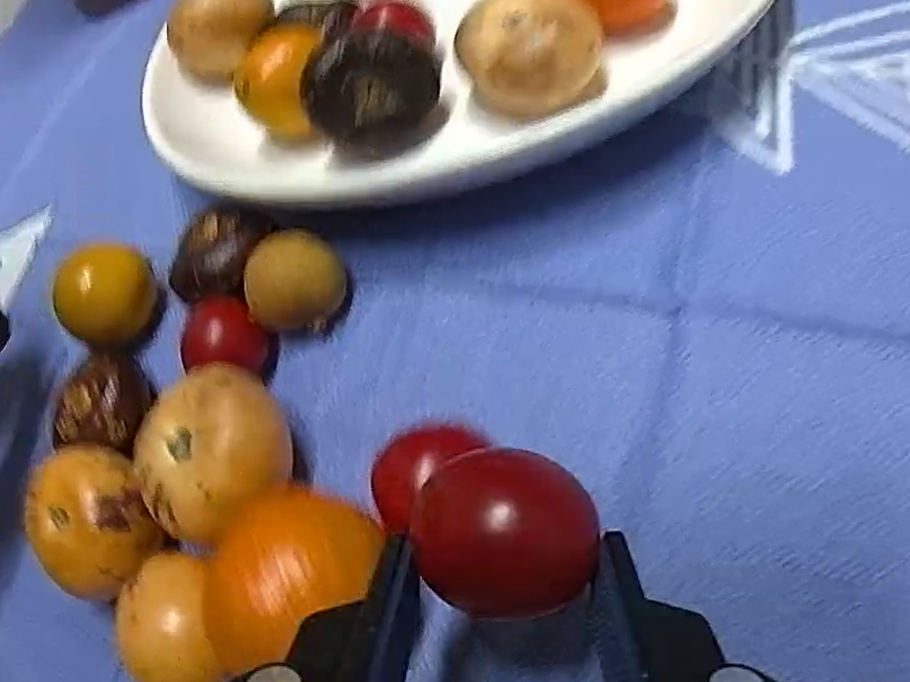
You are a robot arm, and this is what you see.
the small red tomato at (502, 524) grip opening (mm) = 31
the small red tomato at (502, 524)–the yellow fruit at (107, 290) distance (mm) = 165
